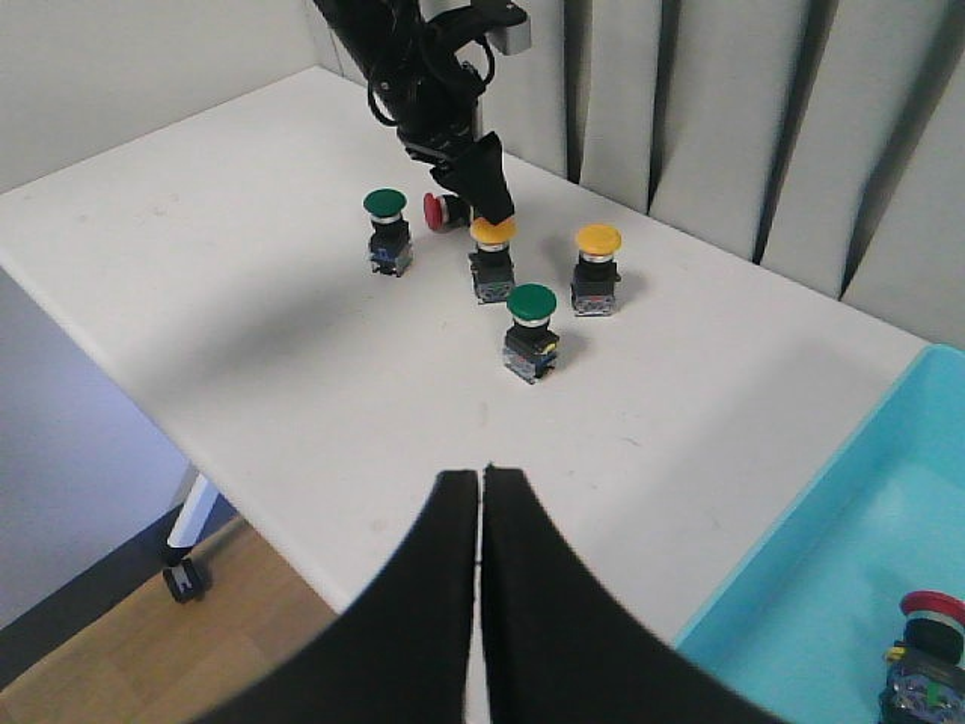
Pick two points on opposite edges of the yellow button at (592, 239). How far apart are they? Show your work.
True size ~ 3.6 cm
Opposite edges: (576, 239), (620, 239)
Apparent size = 620 - 576 = 44 px
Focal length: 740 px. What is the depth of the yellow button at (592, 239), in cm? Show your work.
Depth = focal length * true size / apparent size = 740 * 3.6 / 44 = 60.5 cm
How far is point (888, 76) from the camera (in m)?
0.523
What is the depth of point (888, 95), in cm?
53.4
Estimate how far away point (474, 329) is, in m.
0.656
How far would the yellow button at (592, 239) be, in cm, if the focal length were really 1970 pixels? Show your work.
Depth = focal length * true size / apparent size = 1970 * 3.6 / 44 = 161.2 cm
